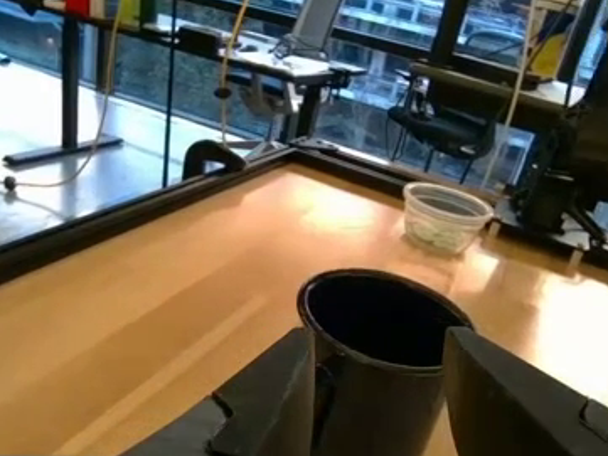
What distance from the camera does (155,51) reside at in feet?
11.441

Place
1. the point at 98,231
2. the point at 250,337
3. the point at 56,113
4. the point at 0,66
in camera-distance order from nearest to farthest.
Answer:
1. the point at 250,337
2. the point at 98,231
3. the point at 56,113
4. the point at 0,66

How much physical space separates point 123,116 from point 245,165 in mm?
3132

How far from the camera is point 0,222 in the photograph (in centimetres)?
214.5

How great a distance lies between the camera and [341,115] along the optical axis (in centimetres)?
341.3

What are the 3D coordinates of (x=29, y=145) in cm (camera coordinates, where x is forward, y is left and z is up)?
(291.6, 144.9, 43.3)

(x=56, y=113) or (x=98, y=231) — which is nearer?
(x=98, y=231)

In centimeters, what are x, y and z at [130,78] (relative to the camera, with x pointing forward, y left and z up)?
(360.8, 112.7, 97.1)

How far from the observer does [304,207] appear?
670 millimetres

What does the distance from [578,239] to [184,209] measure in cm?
51.1

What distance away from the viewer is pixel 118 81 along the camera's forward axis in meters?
3.646

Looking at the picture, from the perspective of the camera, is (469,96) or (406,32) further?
(406,32)

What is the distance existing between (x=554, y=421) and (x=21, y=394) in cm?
31.4

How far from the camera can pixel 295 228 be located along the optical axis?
0.610 metres

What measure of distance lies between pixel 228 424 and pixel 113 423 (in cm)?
27.0

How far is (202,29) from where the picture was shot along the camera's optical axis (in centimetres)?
227.6

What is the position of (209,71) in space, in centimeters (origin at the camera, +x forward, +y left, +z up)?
(332.5, 56.4, 93.6)

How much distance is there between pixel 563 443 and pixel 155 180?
290.7cm

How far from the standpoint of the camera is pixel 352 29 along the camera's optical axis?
3.263 metres

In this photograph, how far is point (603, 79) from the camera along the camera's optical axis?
24.73 inches

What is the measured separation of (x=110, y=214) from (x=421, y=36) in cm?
297.1

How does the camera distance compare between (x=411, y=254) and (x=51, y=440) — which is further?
(x=411, y=254)

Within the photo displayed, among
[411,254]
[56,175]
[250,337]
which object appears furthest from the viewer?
[56,175]
